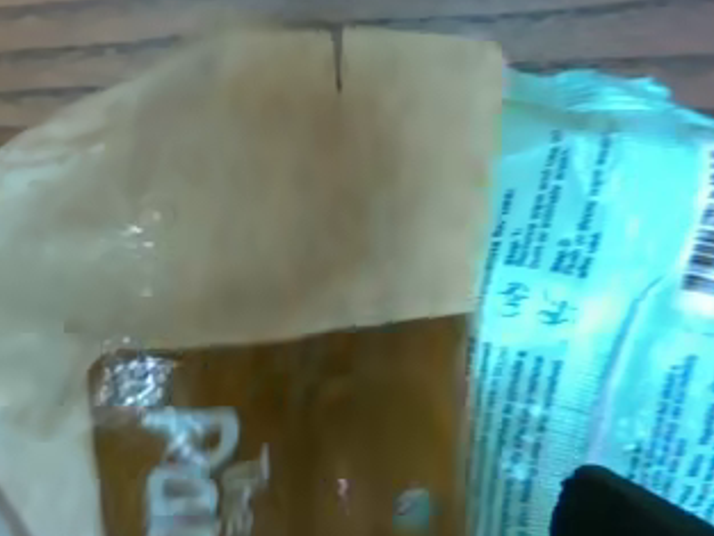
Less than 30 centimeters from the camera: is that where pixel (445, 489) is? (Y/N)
Y
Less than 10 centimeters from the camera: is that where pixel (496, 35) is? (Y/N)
N
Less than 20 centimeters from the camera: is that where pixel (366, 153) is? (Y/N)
Y
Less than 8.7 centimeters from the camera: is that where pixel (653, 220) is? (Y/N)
N
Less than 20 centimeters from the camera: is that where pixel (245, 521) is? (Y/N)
Y
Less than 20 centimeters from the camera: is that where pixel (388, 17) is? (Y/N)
Y
